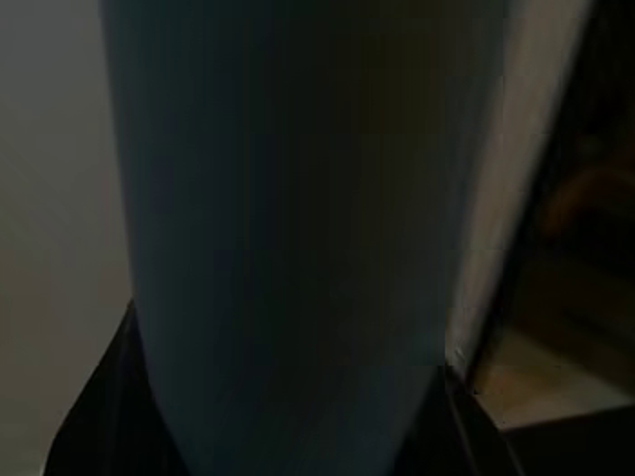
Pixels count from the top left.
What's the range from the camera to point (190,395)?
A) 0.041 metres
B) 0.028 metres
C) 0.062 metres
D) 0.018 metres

C)

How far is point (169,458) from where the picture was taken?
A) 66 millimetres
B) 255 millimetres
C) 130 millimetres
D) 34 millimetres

A)

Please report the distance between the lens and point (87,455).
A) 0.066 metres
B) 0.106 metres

A)

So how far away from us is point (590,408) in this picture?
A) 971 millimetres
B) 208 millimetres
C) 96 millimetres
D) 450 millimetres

A)

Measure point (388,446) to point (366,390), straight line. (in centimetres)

0.9 centimetres

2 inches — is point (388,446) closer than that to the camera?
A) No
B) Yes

A)

